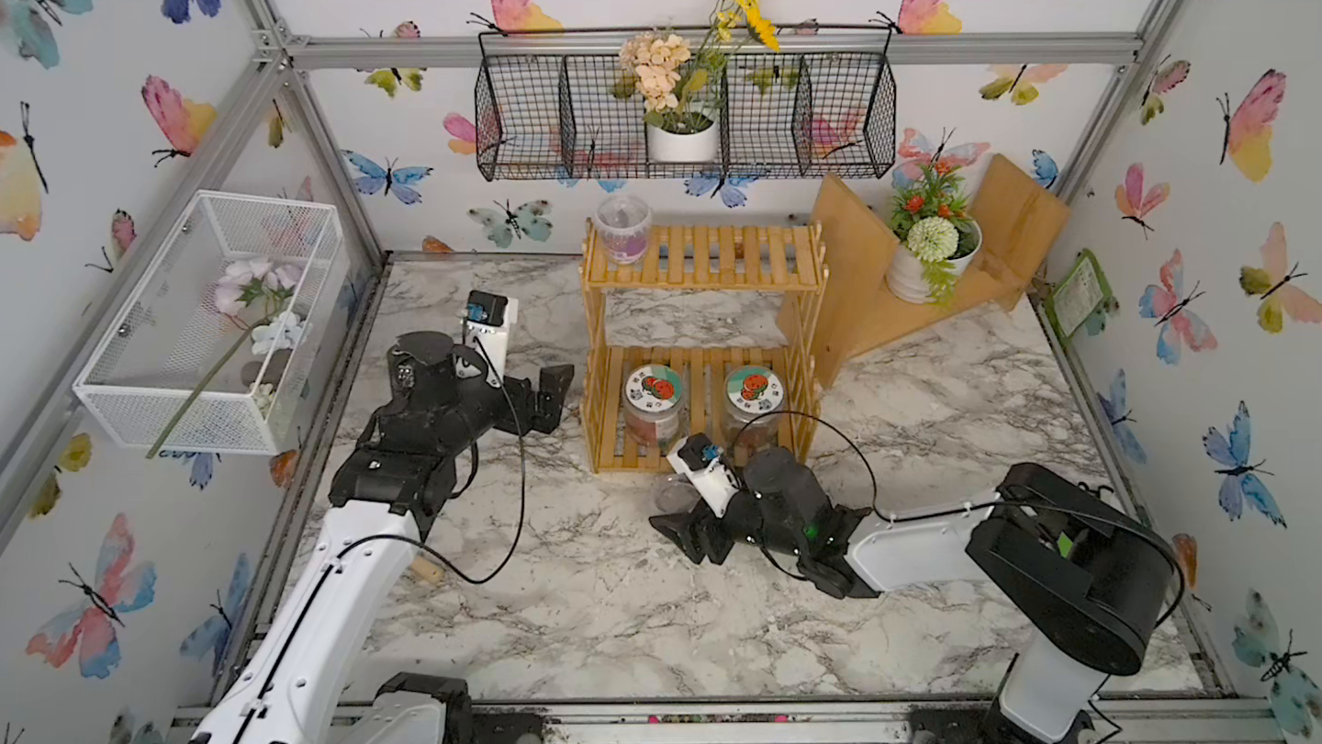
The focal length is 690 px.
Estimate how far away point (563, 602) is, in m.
0.86
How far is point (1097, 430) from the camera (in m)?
1.05
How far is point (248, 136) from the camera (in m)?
0.86
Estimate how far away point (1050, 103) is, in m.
1.04
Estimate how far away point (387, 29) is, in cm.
95.7
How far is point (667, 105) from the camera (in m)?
0.85
